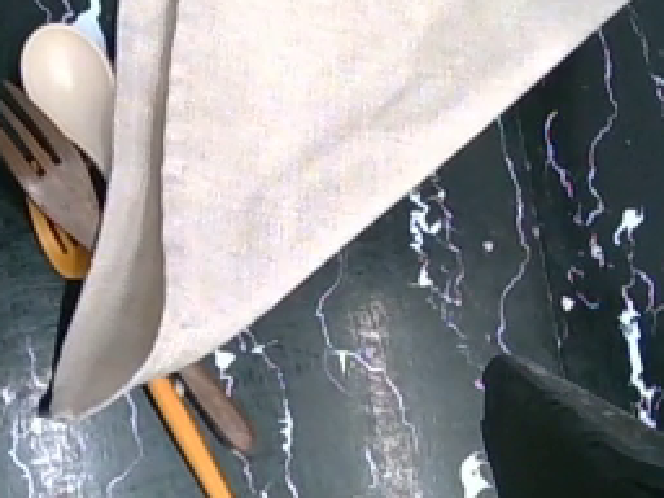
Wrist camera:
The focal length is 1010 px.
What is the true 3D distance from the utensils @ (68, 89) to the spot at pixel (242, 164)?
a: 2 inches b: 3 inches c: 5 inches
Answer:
b: 3 inches
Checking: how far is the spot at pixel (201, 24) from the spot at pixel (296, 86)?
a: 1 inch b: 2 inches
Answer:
b: 2 inches
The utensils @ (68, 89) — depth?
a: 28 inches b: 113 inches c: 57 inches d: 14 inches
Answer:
d: 14 inches
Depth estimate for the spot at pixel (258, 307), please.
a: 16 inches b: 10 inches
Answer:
a: 16 inches
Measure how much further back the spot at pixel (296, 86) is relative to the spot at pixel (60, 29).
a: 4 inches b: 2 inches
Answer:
b: 2 inches
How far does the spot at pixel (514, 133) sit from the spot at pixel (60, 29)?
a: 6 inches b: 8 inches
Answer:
b: 8 inches
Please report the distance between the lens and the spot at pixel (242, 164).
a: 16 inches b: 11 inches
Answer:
a: 16 inches
